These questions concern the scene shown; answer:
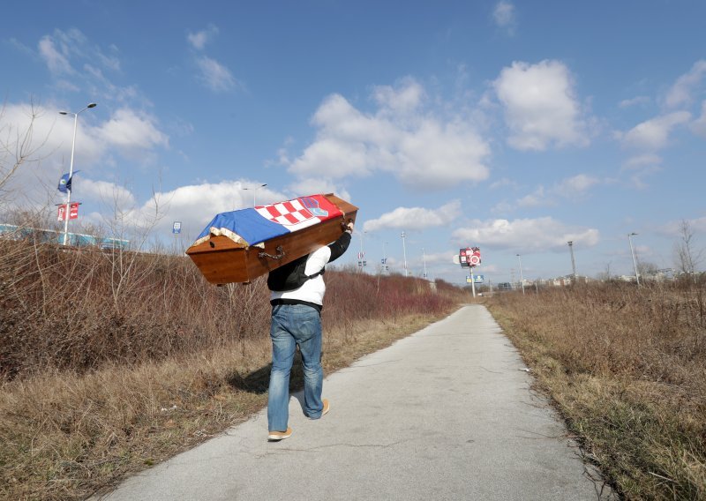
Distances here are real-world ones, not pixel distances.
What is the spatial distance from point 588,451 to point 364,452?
1.75 m

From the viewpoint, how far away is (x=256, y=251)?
12.3 feet

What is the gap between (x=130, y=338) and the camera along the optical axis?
820 centimetres

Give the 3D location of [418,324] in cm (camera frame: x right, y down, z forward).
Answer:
(315, 353, 1944)

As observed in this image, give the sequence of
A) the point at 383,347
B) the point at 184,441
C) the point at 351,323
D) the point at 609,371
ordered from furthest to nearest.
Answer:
the point at 351,323, the point at 383,347, the point at 609,371, the point at 184,441

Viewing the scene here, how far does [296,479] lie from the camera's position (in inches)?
116

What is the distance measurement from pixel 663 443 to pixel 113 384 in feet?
19.7

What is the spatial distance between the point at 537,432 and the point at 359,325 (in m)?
12.3

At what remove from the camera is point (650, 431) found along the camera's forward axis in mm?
3100

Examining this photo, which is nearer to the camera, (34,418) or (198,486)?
(198,486)

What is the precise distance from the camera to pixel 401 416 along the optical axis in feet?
14.3

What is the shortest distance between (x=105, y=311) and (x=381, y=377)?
18.1 ft

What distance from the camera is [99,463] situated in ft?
10.7

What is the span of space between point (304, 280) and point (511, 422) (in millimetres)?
2511

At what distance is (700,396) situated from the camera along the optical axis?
3902 mm

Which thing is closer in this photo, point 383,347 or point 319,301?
point 319,301

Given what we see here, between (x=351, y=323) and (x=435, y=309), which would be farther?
(x=435, y=309)

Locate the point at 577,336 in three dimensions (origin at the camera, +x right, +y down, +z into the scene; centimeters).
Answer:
(436, 167, 788)

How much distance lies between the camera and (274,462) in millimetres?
3260

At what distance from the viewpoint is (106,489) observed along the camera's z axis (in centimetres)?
291

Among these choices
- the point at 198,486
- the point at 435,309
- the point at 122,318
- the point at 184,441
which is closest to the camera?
the point at 198,486

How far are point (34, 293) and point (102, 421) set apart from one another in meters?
4.36

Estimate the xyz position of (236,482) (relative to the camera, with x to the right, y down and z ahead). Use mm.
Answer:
(-841, 1679, 2943)
